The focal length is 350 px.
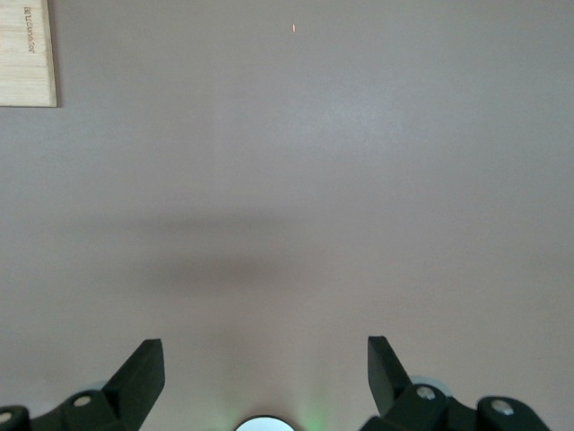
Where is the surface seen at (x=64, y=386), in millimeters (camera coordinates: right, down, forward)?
(-454, 342, 692)

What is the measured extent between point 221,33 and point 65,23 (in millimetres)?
265

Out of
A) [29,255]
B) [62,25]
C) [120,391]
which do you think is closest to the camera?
[120,391]

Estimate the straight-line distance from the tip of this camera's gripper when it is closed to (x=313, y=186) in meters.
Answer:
0.47

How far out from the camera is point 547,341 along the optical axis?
0.66 metres

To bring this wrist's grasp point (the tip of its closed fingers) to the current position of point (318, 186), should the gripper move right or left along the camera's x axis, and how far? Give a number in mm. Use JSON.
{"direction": "right", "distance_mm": 64}

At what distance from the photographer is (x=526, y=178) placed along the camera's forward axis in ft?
2.01

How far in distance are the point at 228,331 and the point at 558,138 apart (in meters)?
0.69

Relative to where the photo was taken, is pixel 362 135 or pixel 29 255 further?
pixel 29 255

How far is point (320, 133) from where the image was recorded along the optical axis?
1.991 feet

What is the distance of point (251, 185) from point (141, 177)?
200mm

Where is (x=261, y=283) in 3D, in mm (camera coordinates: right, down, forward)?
(-52, 124, 652)

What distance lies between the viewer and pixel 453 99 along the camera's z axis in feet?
1.95

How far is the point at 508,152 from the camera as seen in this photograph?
60.8cm

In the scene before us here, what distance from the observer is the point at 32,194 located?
0.63 m

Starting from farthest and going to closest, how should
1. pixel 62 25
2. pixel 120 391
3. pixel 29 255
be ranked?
pixel 29 255 → pixel 62 25 → pixel 120 391

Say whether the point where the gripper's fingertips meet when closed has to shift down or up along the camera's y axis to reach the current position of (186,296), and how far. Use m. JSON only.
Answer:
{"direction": "down", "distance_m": 0.092}

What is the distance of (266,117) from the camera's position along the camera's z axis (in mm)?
604

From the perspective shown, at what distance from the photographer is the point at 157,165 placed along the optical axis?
24.40 inches

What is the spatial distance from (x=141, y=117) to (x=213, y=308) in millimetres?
372

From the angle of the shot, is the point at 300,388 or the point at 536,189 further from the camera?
the point at 300,388

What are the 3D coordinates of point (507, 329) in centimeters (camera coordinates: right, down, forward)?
(41.8, 21.5, 66.0)

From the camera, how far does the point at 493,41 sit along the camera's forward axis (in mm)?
579

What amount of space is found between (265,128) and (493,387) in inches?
26.24

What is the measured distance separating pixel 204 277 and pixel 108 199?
224 mm

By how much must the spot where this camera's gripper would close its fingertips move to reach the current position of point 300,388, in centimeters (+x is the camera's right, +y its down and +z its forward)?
(3.2, 28.0, 52.2)

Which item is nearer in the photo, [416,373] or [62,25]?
[62,25]
